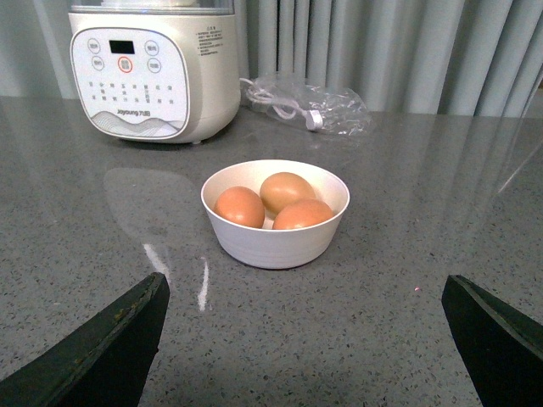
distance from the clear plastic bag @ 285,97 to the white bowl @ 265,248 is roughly 43.9 cm
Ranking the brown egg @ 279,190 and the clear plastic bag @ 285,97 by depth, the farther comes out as the clear plastic bag.
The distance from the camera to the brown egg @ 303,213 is 25.2 cm.
